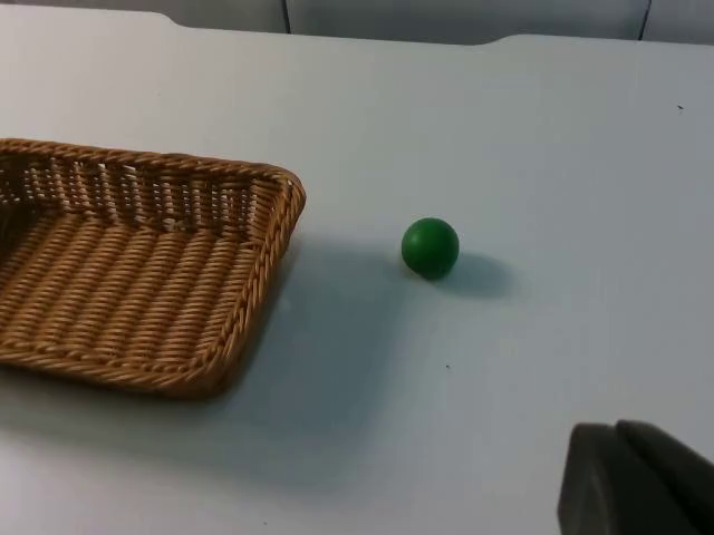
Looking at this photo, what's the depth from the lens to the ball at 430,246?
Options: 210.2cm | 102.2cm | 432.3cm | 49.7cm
49.7cm
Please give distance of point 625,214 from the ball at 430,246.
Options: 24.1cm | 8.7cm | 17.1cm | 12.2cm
17.1cm
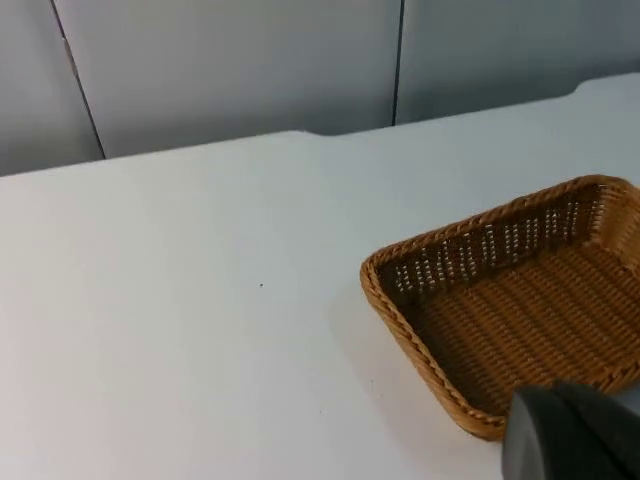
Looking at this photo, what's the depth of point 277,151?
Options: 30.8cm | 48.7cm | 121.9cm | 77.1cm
77.1cm
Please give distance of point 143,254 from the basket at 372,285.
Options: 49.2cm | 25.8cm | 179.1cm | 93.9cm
25.8cm
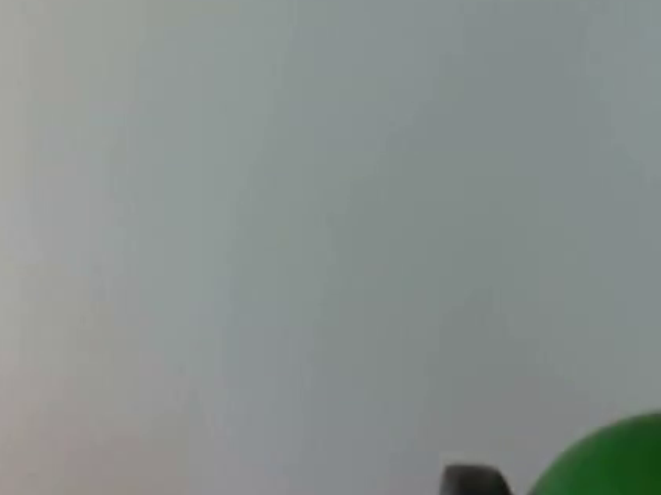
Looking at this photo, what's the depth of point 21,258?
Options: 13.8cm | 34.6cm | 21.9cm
34.6cm
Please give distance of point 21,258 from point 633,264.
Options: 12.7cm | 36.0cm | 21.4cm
21.4cm
